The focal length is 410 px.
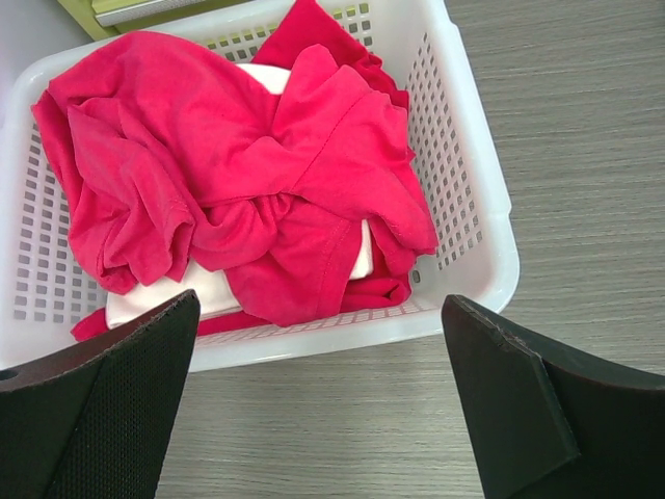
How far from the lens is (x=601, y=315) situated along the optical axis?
1.023ft

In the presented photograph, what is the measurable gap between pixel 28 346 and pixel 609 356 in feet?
1.392

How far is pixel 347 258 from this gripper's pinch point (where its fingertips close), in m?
0.137

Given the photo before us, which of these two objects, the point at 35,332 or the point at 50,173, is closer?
the point at 35,332

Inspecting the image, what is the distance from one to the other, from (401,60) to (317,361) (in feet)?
0.843

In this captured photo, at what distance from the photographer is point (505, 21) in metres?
0.397

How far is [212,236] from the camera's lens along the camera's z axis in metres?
0.263

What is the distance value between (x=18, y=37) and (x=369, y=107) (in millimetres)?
307

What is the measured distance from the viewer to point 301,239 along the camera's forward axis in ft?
0.924

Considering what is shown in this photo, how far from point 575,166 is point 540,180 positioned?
0.103 ft

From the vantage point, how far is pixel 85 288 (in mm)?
340

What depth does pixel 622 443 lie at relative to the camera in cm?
6.1

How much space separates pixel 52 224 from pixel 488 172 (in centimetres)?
33.1

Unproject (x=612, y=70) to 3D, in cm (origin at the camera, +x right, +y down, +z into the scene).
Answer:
(25.3, -16.5, 36.6)

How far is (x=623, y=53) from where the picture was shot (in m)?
0.368

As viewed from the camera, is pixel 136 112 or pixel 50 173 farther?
pixel 50 173

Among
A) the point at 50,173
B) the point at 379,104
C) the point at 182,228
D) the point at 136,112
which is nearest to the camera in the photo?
the point at 182,228

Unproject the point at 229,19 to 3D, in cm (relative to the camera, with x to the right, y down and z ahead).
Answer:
(-8.1, -18.0, 31.4)

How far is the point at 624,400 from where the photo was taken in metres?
0.060

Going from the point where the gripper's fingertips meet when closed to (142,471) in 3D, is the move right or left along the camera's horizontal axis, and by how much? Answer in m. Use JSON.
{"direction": "left", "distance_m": 0.045}

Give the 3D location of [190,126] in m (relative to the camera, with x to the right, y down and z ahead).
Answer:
(-0.099, -0.087, 0.282)

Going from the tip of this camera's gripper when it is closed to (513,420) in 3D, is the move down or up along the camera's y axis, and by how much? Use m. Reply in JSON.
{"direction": "down", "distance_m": 0.021}

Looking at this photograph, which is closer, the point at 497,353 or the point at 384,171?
the point at 497,353

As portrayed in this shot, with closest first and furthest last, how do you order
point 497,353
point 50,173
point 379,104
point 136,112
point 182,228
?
point 497,353, point 182,228, point 379,104, point 136,112, point 50,173

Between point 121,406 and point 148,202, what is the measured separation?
0.207 meters

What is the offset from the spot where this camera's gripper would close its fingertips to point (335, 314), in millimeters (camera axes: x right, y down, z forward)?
(4, 25, 135)

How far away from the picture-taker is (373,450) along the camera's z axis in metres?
0.310
